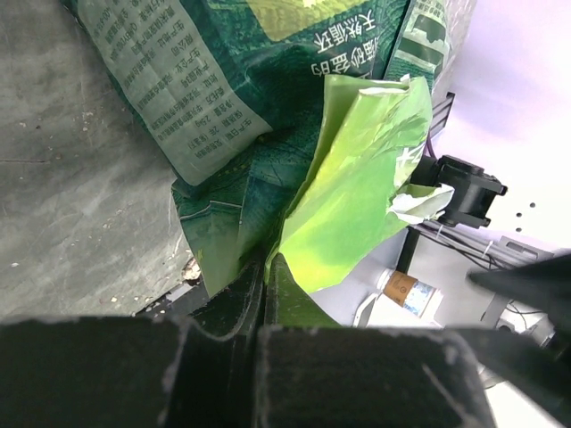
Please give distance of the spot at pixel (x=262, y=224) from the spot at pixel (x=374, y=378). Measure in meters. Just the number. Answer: 0.106
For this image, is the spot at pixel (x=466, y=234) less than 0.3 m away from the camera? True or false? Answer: false
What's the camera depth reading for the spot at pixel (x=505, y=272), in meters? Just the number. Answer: 0.203
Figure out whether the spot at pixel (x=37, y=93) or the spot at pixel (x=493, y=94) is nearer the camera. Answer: spot at pixel (x=37, y=93)
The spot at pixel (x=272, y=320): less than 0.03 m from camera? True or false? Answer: false
